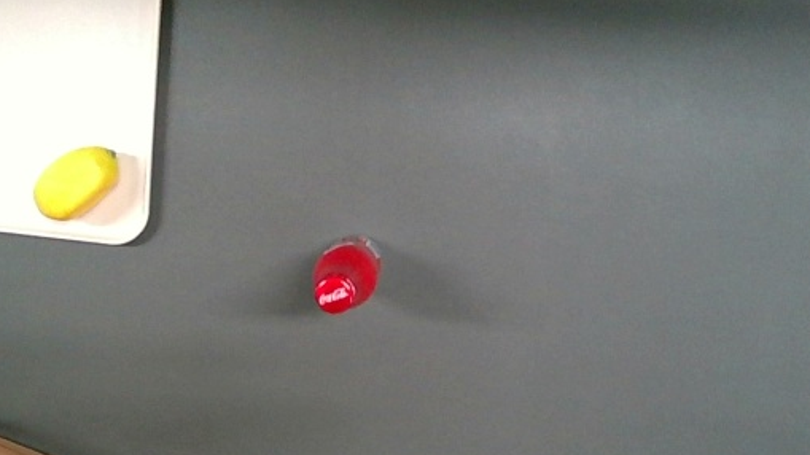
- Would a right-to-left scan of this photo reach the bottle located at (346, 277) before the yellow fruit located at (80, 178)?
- Yes
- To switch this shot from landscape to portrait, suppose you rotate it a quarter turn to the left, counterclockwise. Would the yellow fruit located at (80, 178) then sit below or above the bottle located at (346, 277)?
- Below
